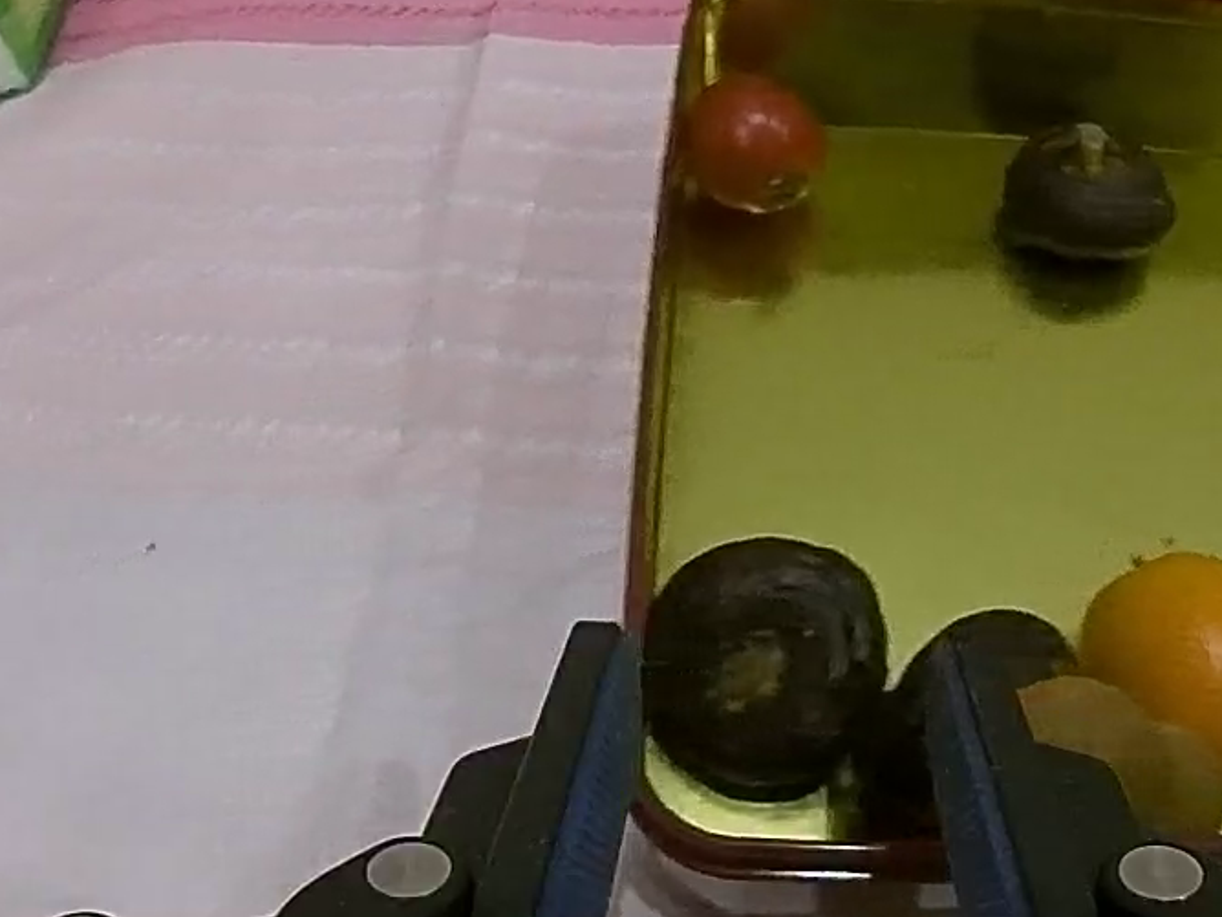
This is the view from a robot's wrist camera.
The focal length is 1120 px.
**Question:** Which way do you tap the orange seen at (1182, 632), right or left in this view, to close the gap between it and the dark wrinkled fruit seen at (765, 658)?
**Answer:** left

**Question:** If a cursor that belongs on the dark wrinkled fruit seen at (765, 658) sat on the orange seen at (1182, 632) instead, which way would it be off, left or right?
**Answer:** right

